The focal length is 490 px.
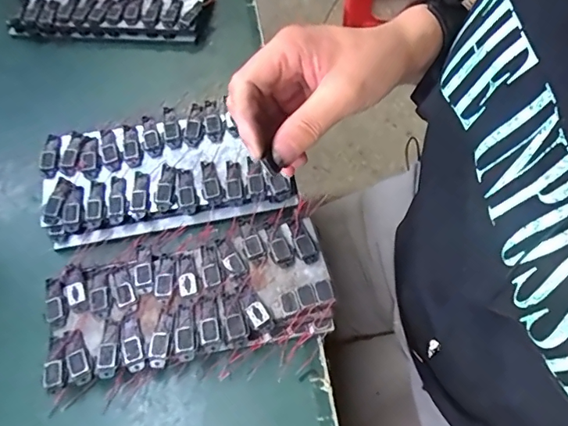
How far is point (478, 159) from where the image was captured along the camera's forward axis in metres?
0.273

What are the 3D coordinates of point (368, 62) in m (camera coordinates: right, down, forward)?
(0.051, -0.091, 0.293)

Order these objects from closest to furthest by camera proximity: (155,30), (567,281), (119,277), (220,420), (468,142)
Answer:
1. (567,281)
2. (468,142)
3. (220,420)
4. (119,277)
5. (155,30)

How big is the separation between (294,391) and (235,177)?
0.168 metres

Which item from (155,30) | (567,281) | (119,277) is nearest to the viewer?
(567,281)

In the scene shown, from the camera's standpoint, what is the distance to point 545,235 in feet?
0.749

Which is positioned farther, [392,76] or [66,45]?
[66,45]

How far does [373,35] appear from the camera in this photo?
307 mm

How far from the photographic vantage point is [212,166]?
1.322 ft

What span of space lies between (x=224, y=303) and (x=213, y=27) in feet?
0.986

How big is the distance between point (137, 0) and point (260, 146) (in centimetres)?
32.6

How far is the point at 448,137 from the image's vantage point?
0.300 meters

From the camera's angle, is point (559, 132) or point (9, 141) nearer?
point (559, 132)

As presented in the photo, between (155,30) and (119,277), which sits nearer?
(119,277)

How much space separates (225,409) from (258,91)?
210mm

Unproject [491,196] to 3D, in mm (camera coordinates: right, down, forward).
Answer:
(116, -9, 267)

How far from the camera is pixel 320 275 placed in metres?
0.354

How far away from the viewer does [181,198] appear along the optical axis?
39.3 centimetres

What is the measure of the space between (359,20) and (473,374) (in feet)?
3.806

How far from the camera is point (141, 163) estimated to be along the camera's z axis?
1.342 feet

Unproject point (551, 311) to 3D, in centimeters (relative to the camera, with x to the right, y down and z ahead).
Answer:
(12.4, 4.6, 21.9)

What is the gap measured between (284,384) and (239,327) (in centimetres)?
5.1

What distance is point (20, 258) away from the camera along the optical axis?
1.473 feet
